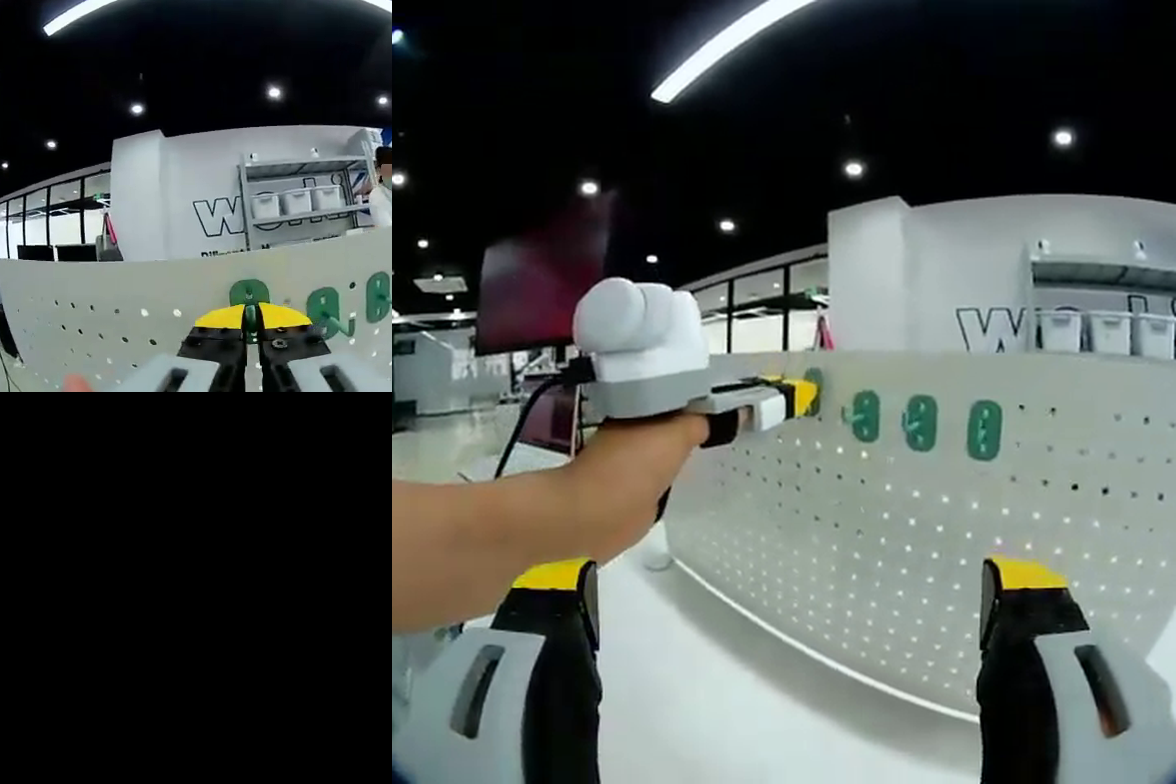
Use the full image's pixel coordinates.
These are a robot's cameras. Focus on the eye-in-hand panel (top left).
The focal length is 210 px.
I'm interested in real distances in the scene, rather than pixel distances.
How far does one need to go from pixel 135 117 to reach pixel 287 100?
7.148ft

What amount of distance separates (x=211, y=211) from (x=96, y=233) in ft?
6.856

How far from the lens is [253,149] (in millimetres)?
2673

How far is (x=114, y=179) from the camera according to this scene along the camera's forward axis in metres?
2.620

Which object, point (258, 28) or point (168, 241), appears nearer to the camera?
point (258, 28)

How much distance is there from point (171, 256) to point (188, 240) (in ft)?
0.963

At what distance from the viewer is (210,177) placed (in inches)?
105.31

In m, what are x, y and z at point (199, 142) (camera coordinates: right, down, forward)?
(0.029, -0.721, 2.817)

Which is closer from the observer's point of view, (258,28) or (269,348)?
(269,348)

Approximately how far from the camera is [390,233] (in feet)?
0.361

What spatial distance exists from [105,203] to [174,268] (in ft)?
11.646

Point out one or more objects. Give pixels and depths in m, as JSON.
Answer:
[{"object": "green hook", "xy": [247, 292], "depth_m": 0.119}, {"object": "white pegboard mounting plate", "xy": [112, 325], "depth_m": 0.139}]

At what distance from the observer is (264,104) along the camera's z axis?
2.657m

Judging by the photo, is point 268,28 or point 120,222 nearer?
point 268,28

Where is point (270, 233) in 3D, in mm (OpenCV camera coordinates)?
(862, 441, 2334)

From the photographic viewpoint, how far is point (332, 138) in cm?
252.9

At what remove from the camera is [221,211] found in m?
2.559

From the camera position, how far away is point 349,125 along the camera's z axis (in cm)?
261.1
